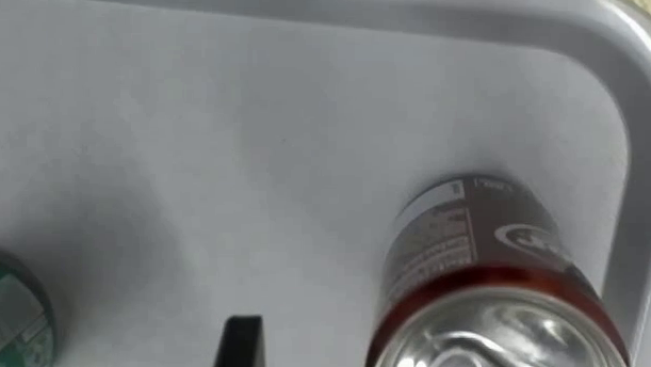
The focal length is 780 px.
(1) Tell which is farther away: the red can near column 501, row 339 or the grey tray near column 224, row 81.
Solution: The grey tray.
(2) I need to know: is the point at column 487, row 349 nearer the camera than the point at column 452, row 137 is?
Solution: Yes.
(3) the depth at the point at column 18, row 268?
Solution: 270 mm.
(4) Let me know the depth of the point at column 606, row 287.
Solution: 245 mm.
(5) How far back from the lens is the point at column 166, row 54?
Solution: 250 mm.
